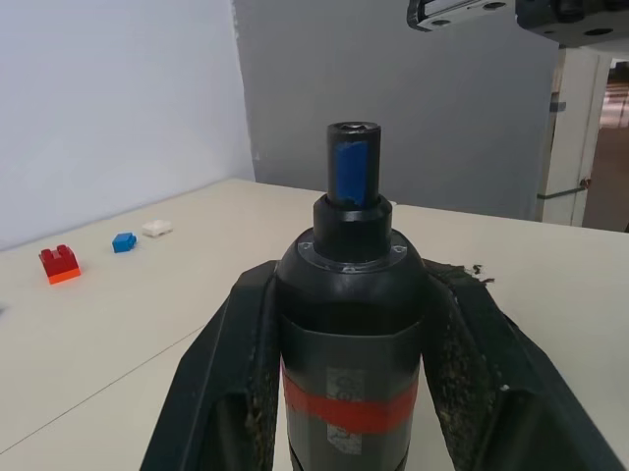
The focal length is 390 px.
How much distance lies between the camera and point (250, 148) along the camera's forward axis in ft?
2.867

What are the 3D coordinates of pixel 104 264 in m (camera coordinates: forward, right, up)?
(0.472, -0.258, -0.031)

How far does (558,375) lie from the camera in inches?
2.47

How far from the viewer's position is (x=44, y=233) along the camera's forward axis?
585 millimetres

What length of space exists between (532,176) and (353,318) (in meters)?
0.605

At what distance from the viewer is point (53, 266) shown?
43.4 centimetres

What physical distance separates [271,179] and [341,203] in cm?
81.4

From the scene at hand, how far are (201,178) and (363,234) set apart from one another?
76.8cm

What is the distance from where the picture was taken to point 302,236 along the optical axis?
8.7 centimetres

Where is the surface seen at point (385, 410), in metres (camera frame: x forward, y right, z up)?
(0.082, 0.015, -0.036)

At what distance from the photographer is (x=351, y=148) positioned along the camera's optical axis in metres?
0.070

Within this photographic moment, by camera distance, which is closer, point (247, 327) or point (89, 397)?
point (247, 327)

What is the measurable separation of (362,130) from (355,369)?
4.6 cm

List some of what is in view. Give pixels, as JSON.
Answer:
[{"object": "red band", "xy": [351, 407]}]

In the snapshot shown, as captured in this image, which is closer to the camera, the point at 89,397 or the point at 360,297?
the point at 360,297

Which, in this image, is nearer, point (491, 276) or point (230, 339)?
point (230, 339)

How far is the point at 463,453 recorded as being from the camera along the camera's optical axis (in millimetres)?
67

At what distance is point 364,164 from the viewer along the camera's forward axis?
7.1 centimetres
